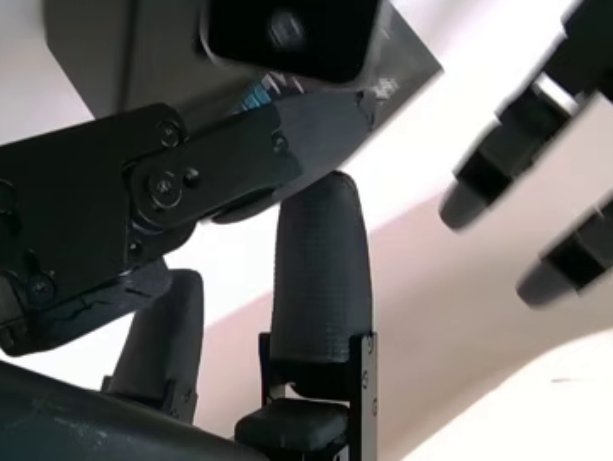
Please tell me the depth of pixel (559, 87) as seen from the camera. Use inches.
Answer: approximately 9.6 in
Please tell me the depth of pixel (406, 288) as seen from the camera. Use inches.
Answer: approximately 41.7 in
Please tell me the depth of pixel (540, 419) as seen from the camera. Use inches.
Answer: approximately 39.5 in
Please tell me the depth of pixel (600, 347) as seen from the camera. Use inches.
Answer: approximately 37.7 in
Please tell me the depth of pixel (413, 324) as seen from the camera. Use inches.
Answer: approximately 41.6 in
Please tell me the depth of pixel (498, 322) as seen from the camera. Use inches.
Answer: approximately 42.1 in
